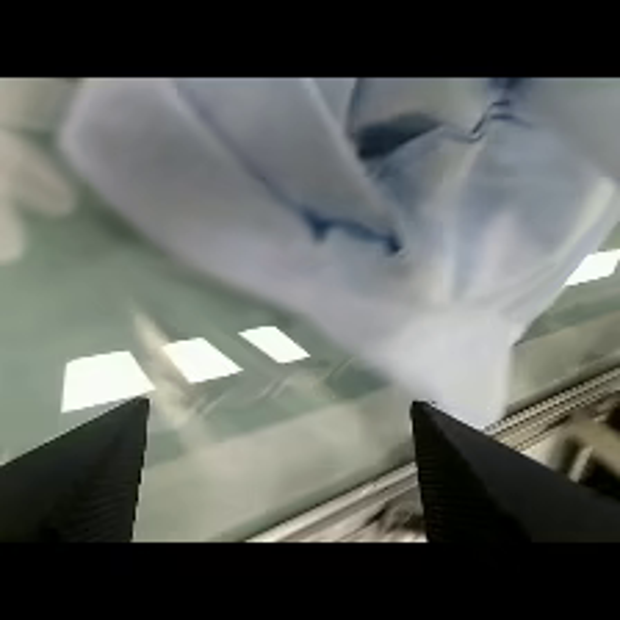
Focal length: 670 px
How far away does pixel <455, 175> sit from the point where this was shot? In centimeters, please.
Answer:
approx. 30.5 cm
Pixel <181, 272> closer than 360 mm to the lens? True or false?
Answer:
true
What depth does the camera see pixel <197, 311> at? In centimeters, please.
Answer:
approx. 23.8 cm
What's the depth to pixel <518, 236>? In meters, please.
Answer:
approx. 0.360 m
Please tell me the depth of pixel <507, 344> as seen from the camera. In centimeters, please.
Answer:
approx. 40.1 cm
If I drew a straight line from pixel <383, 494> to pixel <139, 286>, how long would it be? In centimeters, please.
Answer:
approx. 20.7 cm
